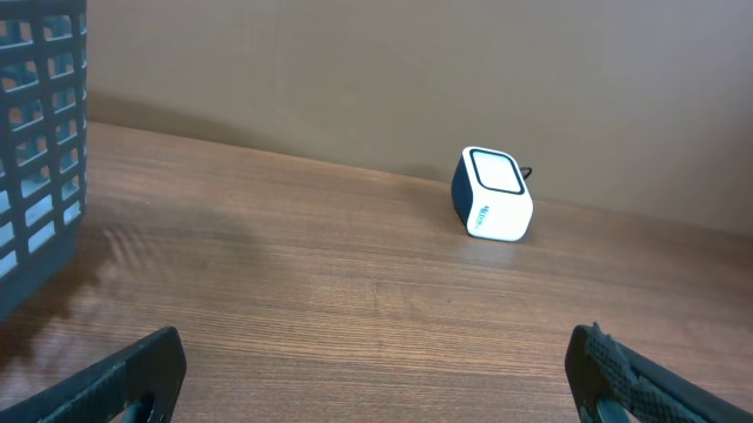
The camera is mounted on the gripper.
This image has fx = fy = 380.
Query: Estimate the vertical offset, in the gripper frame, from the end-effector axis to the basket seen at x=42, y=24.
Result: up 7.4 centimetres
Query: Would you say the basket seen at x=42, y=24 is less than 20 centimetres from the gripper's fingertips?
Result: no
